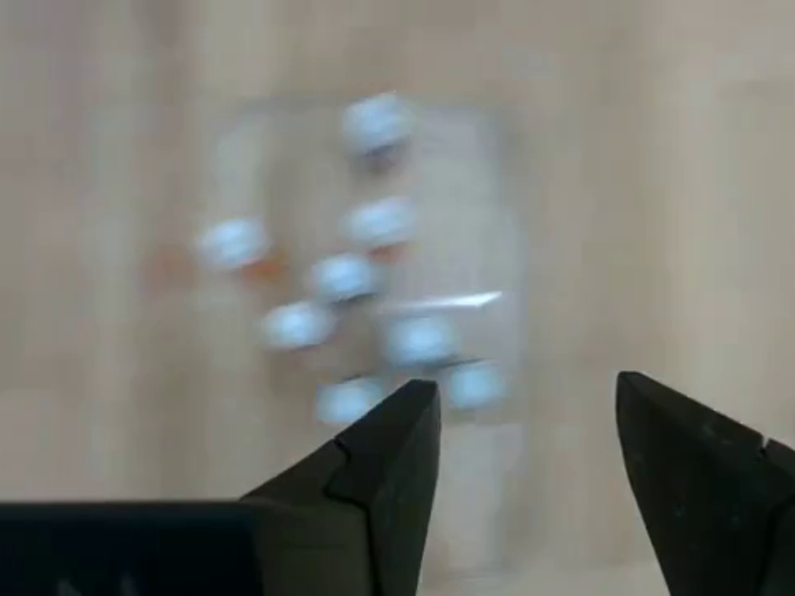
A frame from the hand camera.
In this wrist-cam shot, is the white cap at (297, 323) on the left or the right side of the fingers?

Left.

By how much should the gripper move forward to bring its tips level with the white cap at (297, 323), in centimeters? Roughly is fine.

Approximately 12 centimetres.

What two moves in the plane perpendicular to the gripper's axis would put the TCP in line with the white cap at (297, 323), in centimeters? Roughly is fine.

Left by 9 centimetres; down by 4 centimetres.

